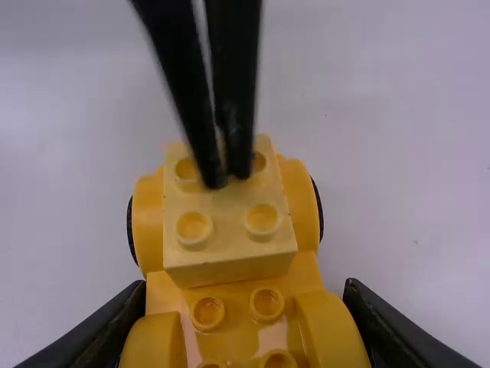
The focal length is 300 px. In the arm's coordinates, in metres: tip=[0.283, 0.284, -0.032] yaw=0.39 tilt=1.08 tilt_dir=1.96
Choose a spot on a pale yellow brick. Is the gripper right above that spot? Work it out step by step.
Pale yellow brick: at (227, 224)
Where the gripper would land: (248, 297)
Offset right in the image ≈ -0.004 m
Offset up in the image ≈ 0.008 m
Image right, in the arm's axes = (cos(yaw), sin(yaw)) = (cos(0.39), sin(0.39)) = (0.925, 0.380)
Image up, in the arm's axes = (-sin(yaw), cos(yaw)) = (-0.380, 0.925)
Move = offset right × image right + offset up × image up = -0.004 × (0.925, 0.380) + 0.008 × (-0.380, 0.925) = (-0.007, 0.006) m
New position = tip + move = (0.283, 0.284) + (-0.007, 0.006) = (0.276, 0.290) m
Distance to move = √((-0.007)² + 0.006²) = 0.009 m
Lined up (within 0.02 m)? 0.009 < 0.02, so yes
